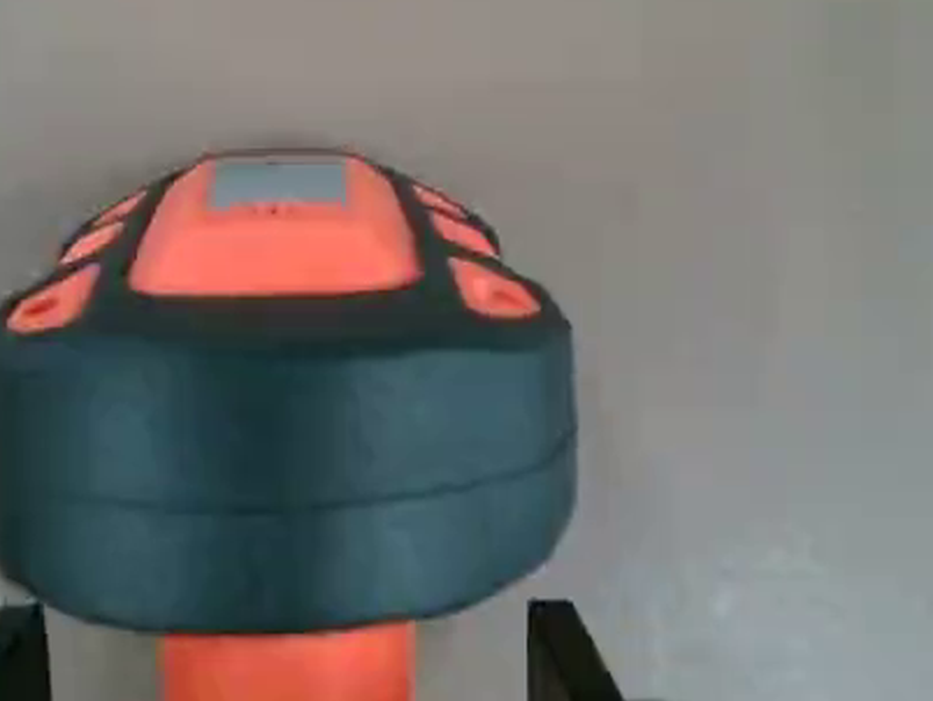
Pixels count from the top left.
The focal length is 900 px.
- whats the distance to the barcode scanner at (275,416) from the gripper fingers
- roughly 8.4 centimeters
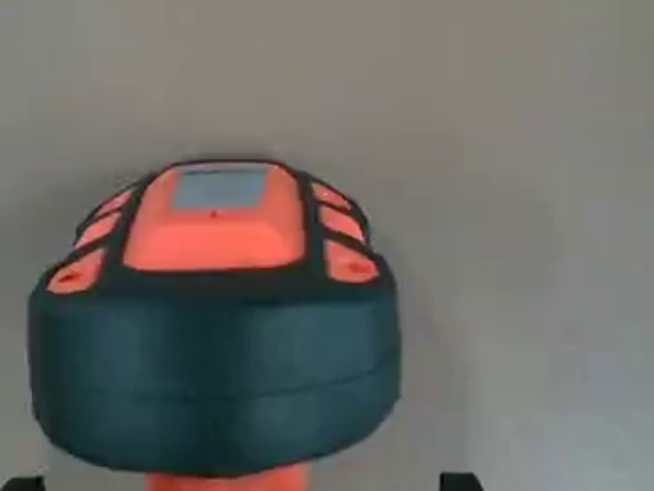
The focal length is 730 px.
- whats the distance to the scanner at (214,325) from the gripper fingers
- roughly 5.8 centimeters
